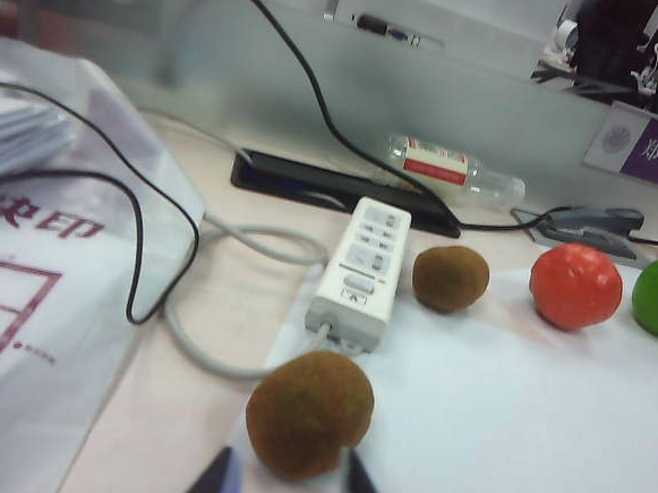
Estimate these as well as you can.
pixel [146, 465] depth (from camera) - 9.8 inches.
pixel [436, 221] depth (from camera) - 23.3 inches.
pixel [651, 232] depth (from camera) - 29.9 inches.
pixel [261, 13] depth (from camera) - 22.9 inches.
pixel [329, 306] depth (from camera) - 13.8 inches.
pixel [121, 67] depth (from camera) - 24.1 inches.
